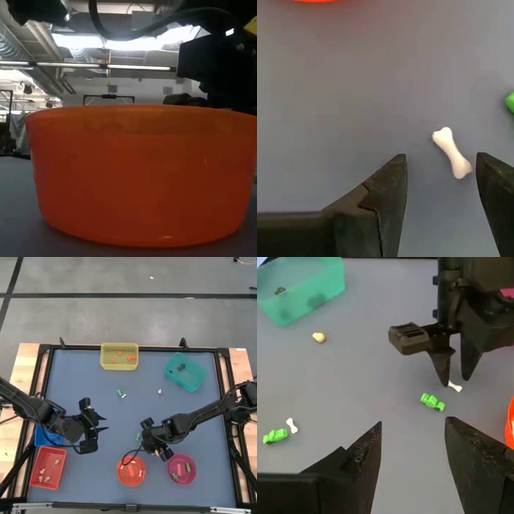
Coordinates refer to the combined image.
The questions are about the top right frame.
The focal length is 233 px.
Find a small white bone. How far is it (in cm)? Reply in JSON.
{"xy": [451, 153], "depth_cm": 10.9}
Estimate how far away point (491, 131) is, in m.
0.115
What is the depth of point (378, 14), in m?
0.109
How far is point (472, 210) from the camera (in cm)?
11.3
